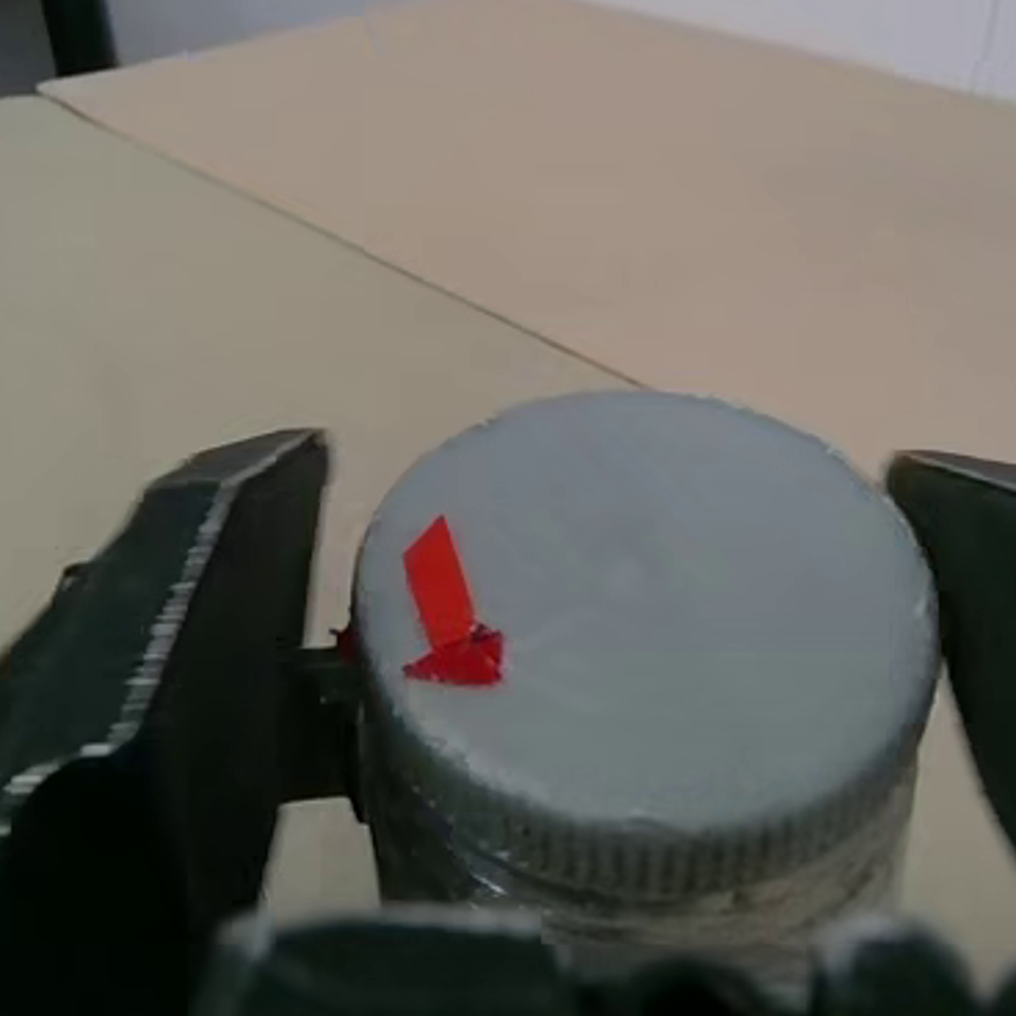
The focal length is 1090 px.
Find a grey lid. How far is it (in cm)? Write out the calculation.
Location: (710, 603)
Opposite edges: (363, 644), (934, 644)
Apparent span = 934 - 363 = 571 px
Physical span ~ 4.2 cm
Depth = focal length * physical span / apparent span = 1090 * 4.2 / 571 = 8.0 cm
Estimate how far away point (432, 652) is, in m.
0.076
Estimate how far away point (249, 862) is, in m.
0.076
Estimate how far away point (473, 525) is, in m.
0.086
